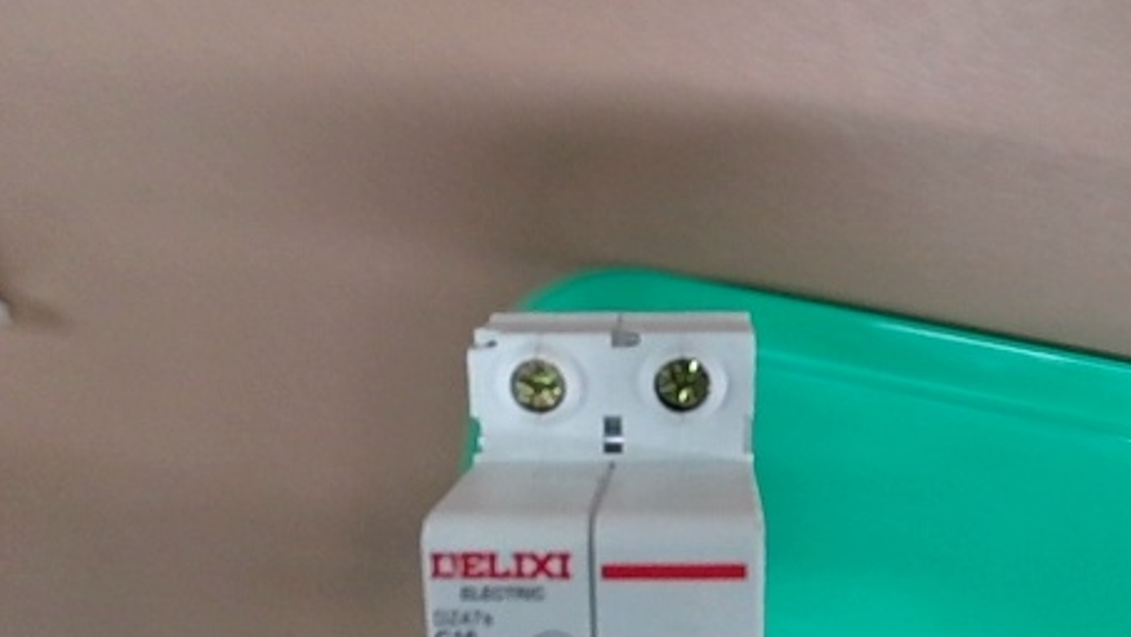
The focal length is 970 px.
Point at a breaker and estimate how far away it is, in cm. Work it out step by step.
Location: (597, 543)
Opposite edges: (428, 622), (760, 622)
Size in the image = 760 - 428 = 332 px
True size ~ 3.5 cm
Depth = focal length * true size / size in the image = 970 * 3.5 / 332 = 10.2 cm
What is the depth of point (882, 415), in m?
0.249
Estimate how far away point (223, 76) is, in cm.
23.7
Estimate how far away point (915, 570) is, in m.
0.262
